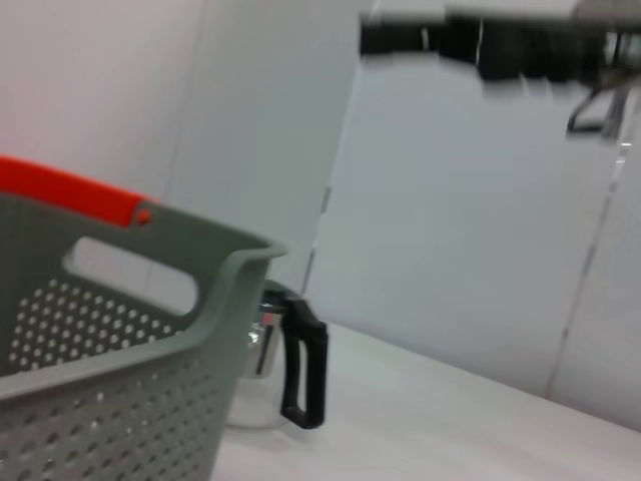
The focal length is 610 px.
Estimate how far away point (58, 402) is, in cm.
20.7
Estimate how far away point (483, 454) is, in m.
0.610
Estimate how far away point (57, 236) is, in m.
0.423
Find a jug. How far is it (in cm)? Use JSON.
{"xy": [265, 400], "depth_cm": 56.3}
